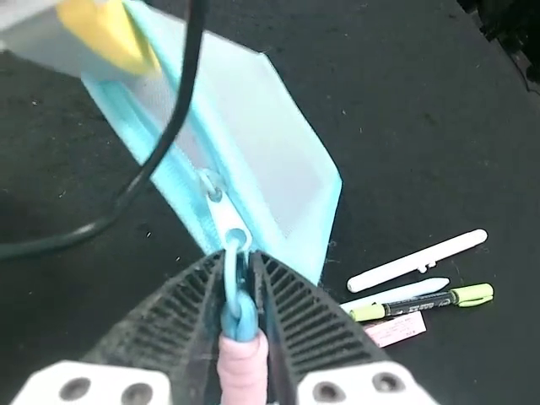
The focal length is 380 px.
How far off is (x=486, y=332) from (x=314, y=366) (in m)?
0.298

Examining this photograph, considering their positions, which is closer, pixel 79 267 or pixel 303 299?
pixel 303 299

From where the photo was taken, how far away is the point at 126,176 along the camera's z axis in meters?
0.271

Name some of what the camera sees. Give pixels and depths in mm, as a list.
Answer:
- white pen [418, 261]: 306 mm

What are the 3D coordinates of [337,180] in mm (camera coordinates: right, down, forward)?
(48, -18, 305)

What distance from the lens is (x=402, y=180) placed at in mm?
330

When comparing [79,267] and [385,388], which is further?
[79,267]

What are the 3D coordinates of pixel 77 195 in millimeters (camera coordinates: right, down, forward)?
(-137, -5, 261)

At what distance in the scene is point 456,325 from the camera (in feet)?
1.035

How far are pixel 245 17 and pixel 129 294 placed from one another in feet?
0.788

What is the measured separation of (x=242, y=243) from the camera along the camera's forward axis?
135 millimetres

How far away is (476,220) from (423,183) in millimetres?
59

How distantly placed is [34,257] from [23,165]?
62 millimetres

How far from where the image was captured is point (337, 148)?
1.052 feet

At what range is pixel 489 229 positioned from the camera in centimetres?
34.3

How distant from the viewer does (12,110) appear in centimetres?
26.1

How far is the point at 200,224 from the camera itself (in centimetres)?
14.4

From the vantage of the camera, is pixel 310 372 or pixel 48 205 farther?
pixel 48 205
